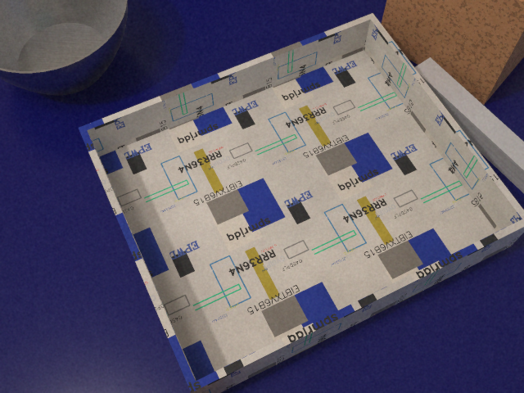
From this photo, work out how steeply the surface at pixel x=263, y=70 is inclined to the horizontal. 90 deg
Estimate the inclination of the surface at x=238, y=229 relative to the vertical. 90 deg
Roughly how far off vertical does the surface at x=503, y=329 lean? 90 deg
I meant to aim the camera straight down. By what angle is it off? 27 deg
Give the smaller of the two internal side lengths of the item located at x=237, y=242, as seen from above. 0.137 m
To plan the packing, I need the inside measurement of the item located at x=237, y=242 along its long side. 0.166 m
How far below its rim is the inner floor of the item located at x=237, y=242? 0.026 m
